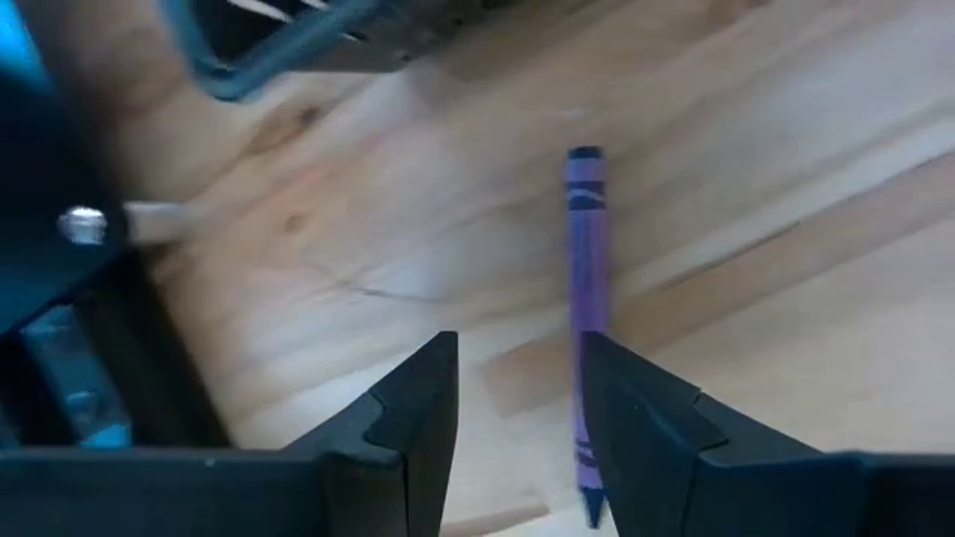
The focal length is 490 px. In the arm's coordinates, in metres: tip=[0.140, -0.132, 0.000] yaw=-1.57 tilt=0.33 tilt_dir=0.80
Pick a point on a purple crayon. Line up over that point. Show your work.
Purple crayon: at (585, 170)
Spot straight below the gripper: (532, 344)
Offset right in the picture ~ 0.013 m
Offset up in the picture ~ 0.042 m
Picture right, in the arm's axes = (cos(yaw), sin(yaw)) = (cos(-1.57), sin(-1.57)) = (0.001, -1.000)
Picture up, in the arm's axes = (-sin(yaw), cos(yaw)) = (1.000, 0.001)
Move = offset right * picture right + offset up * picture up = 0.013 * (0.001, -1.000) + 0.042 * (1.000, 0.001) = (0.042, -0.013) m
Target = tip + move = (0.140, -0.132) + (0.042, -0.013) = (0.182, -0.145) m
Distance to move = sqrt(0.042**2 + (-0.013)**2) = 0.044 m
Lined up before the move (within 0.02 m)? 0.044 >= 0.02, so no
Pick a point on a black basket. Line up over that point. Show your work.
Black basket: at (363, 36)
Spot straight below the gripper: (532, 344)
Offset right in the picture ~ -0.028 m
Offset up in the picture ~ 0.066 m
Picture right, in the arm's axes = (cos(yaw), sin(yaw)) = (cos(-1.57), sin(-1.57)) = (0.001, -1.000)
Picture up, in the arm's axes = (-sin(yaw), cos(yaw)) = (1.000, 0.001)
Move = offset right * picture right + offset up * picture up = -0.028 * (0.001, -1.000) + 0.066 * (1.000, 0.001) = (0.066, 0.028) m
Target = tip + move = (0.140, -0.132) + (0.066, 0.028) = (0.206, -0.104) m
Distance to move = sqrt(0.066**2 + 0.028**2) = 0.072 m
Lined up before the move (within 0.02 m)? 0.072 >= 0.02, so no
